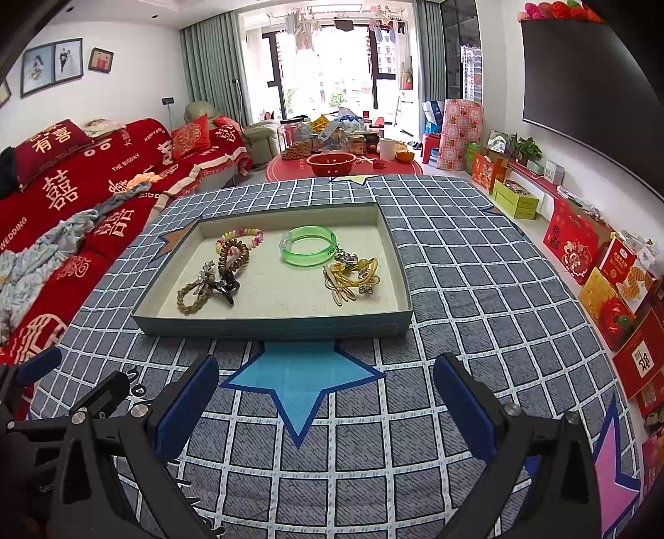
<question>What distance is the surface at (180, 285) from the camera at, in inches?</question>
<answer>about 12 inches</answer>
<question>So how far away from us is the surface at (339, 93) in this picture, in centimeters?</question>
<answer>about 361 centimeters</answer>
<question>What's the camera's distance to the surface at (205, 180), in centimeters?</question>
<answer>about 151 centimeters</answer>
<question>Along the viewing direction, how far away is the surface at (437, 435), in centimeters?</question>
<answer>about 15 centimeters</answer>
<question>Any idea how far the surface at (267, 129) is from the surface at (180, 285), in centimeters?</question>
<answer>about 247 centimeters</answer>
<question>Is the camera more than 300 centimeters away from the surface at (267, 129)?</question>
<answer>no</answer>
